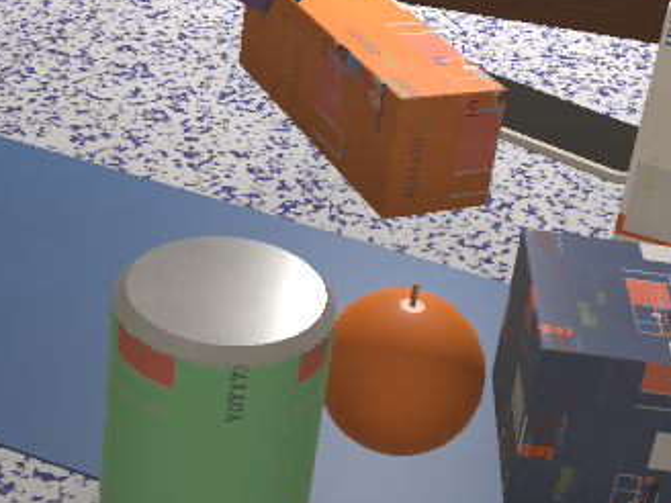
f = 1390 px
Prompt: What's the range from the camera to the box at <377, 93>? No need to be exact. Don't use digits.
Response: seven hundred twenty-nine millimetres

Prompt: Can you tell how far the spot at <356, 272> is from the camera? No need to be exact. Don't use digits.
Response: six hundred ninety-two millimetres

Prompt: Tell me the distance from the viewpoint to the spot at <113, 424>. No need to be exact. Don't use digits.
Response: four hundred seventy millimetres

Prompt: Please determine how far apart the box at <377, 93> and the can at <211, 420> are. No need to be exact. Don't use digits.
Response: three hundred twenty-one millimetres

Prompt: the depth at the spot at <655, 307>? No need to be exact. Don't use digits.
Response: five hundred forty-nine millimetres

